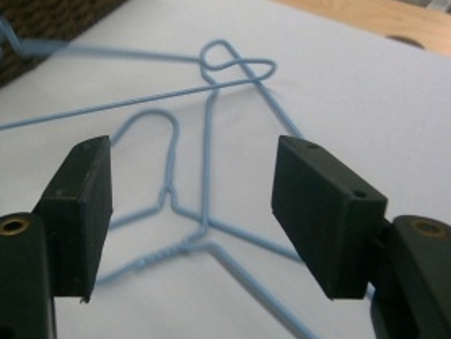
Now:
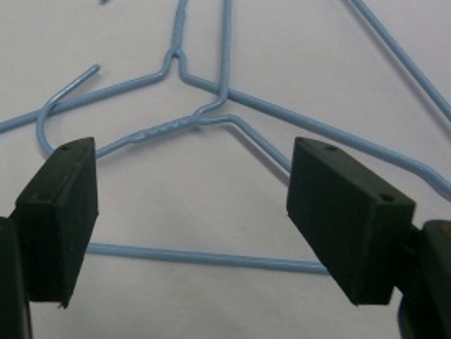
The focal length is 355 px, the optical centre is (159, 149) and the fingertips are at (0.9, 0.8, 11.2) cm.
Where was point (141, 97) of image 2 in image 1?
[142, 227]
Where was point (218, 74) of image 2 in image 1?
[201, 204]
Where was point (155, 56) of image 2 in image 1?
[152, 191]
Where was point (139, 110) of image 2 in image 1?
[140, 237]
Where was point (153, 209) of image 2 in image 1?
[153, 322]
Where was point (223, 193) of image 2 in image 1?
[207, 307]
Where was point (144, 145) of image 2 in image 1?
[145, 269]
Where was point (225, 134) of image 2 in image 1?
[208, 256]
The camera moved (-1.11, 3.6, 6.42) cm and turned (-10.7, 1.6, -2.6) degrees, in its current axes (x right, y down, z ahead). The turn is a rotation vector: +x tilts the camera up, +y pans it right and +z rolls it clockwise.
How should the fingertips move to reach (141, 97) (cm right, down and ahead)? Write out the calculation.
Match in image 1: (142, 227)
Lens distortion: small
With the camera's turn undone = (142, 227) rotated by (10.7, -1.6, 2.6) degrees = (131, 159)
Parallax in y = 159 - 97 = 62 px
Pixels from centre = 159 - 149 = 10 px
Depth = (focal length * move down - pixels from centre * move ahead) / parallax = (355 * 3.6 - 10 * 6.42) / 62 = (1278 - 64.2) / 62 = 1213.8 / 62 = 19.6 cm
Right of the camera = (x - centre x) * depth / focal length = (141 - 159) * 19.6 / 355 = -1.0 cm
Down from the camera = (y - centre y) * depth / focal length = (97 - 149) * 19.6 / 355 = -2.9 cm
From the fingertips = (right, down, depth) - fingertips = (-1.0, -2.9, 19.6) - (0.9, 0.8, 11.2) = (-1.9, -3.7, 8.4) cm
Is that point where the fingertips would close? no
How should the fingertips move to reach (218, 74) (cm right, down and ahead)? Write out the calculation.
Match in image 1: (201, 204)
Lens distortion: small
With the camera's turn undone = (201, 204) rotated by (10.7, -1.6, 2.6) degrees = (190, 139)
Parallax in y = 139 - 74 = 65 px
Pixels from centre = 139 - 149 = -10 px
Depth = (focal length * move down - pixels from centre * move ahead) / parallax = (355 * 3.6 - (-10) * 6.42) / 65 = (1278 - (-64.2)) / 65 = 1342.2 / 65 = 20.6 cm
Right of the camera = (x - centre x) * depth / focal length = (218 - 159) * 20.6 / 355 = 3.4 cm
Down from the camera = (y - centre y) * depth / focal length = (74 - 149) * 20.6 / 355 = -4.4 cm
From the fingertips = (right, down, depth) - fingertips = (3.4, -4.4, 20.6) - (0.9, 0.8, 11.2) = (2.5, -5.2, 9.4) cm
Is that point where the fingertips would close? no
